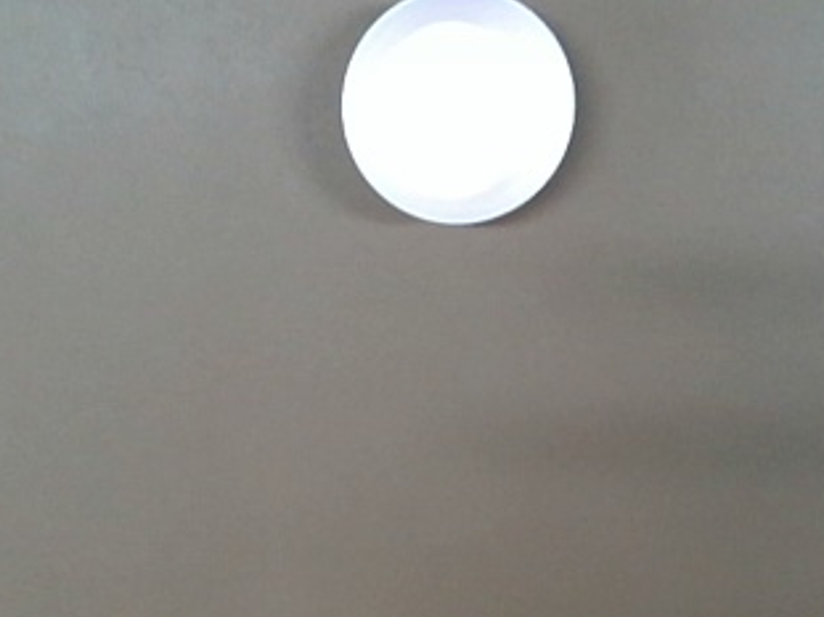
Judging by the image, how wide do you think the white bowl at column 459, row 83 is (mm)? -> 123
What's the distance to the white bowl at column 459, row 83 from the camera position (mm)? -> 561
